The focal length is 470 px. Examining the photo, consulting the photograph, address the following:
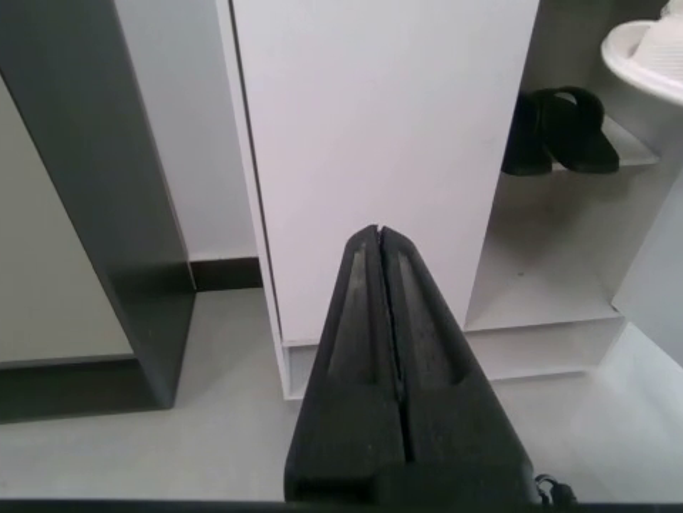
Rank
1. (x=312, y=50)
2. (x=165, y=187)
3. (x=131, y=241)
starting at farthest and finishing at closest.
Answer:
1. (x=165, y=187)
2. (x=131, y=241)
3. (x=312, y=50)

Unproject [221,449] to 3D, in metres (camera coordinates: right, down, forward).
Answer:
(-0.180, 0.287, 0.698)

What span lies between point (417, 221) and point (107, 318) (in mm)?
395

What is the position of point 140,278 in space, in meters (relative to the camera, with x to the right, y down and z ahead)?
(-0.276, 0.030, 0.643)

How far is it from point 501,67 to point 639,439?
1.992 feet

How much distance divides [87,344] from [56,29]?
0.37 m

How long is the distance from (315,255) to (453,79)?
238 millimetres

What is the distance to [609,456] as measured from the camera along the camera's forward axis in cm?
68.3

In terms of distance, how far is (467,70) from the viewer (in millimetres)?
417

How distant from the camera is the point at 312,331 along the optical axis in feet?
2.06

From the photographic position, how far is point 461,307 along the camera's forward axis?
0.62 metres

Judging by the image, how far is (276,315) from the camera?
60.2cm

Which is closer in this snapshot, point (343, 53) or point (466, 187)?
point (343, 53)

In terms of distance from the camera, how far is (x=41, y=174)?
17.41 inches

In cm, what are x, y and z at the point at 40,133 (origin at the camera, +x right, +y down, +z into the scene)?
(-27.4, -11.2, 42.7)

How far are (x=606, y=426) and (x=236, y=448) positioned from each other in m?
0.56

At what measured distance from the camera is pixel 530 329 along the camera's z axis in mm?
785

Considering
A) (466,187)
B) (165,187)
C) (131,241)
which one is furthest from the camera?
(165,187)

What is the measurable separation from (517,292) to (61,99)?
641 mm

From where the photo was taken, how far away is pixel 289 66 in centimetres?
40.1

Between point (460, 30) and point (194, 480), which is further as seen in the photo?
point (194, 480)

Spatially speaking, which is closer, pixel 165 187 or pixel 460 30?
pixel 460 30

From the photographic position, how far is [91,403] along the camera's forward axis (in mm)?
724
